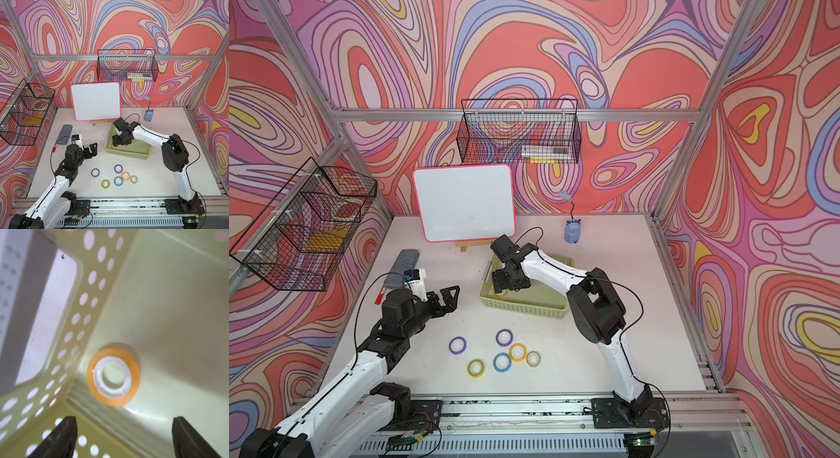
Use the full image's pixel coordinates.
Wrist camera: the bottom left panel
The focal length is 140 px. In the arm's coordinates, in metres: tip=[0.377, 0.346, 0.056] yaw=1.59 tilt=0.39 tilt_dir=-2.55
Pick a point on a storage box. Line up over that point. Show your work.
Storage box: at (211, 310)
Spot straight below the gripper: (138, 394)
Offset right in the image: about 0.060 m
Offset up in the image: about 0.077 m
Image right, in the arm's axes = (cos(yaw), sin(yaw)) = (cos(1.59), sin(1.59)) = (-0.019, 1.000)
Image up, in the arm's axes = (-sin(yaw), cos(yaw)) = (-1.000, -0.019)
Move = offset right * image right + offset up * image up = 0.060 * (-0.019, 1.000) + 0.077 * (-1.000, -0.019) = (-0.078, 0.059) m
Target = tip + move = (0.377, 0.346) + (-0.078, 0.059) = (0.299, 0.405) m
Distance to move = sqrt((-0.078)^2 + 0.059^2) = 0.098 m
Lined up already (within 0.02 m)? 0.098 >= 0.02, so no
